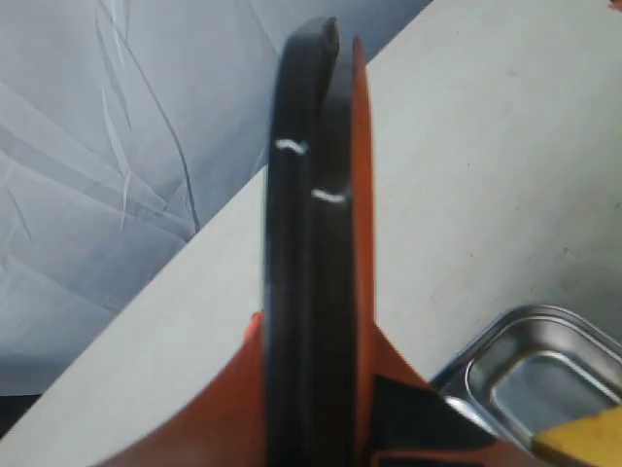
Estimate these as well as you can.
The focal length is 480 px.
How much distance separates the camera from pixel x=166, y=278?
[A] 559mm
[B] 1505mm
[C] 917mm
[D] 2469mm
A
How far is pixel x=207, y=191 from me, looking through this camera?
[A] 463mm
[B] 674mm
B
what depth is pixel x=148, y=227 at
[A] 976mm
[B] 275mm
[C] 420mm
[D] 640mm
D
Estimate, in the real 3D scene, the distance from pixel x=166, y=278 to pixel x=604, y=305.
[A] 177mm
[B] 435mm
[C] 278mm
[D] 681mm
B
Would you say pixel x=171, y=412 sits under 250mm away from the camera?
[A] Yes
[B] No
B
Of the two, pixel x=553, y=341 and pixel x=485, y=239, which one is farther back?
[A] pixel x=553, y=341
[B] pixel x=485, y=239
B
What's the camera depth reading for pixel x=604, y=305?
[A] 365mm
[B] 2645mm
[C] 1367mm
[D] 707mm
A
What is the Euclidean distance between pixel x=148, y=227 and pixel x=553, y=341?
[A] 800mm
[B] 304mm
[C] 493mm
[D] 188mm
C
